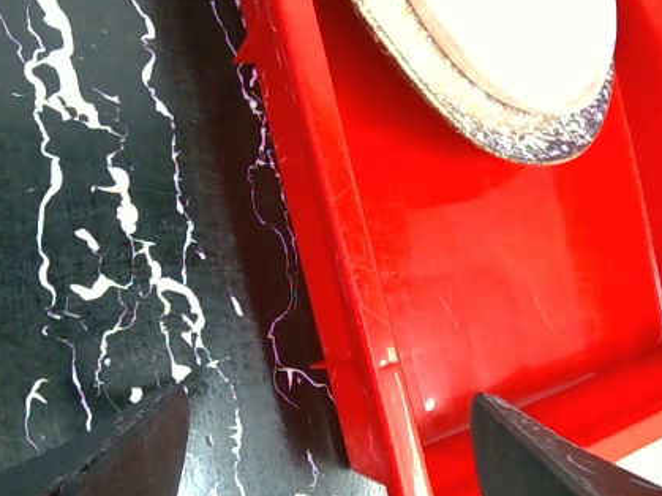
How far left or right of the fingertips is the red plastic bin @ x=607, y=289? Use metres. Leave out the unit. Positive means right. 0.171
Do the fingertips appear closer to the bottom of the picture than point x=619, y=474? no
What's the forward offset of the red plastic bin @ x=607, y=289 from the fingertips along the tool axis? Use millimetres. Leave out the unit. 192
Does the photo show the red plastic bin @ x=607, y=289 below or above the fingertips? above
